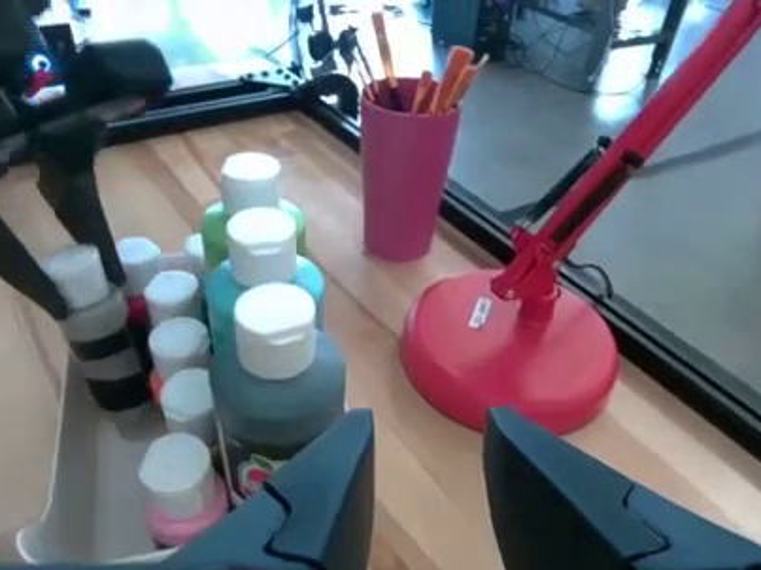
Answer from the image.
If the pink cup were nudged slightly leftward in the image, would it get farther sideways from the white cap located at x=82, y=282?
no
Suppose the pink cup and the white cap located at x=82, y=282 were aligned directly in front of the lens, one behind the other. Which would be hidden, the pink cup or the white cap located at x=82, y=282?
the pink cup
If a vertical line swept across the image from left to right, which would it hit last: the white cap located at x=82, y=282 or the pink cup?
the pink cup
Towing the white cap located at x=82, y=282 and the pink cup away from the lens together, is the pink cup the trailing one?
no
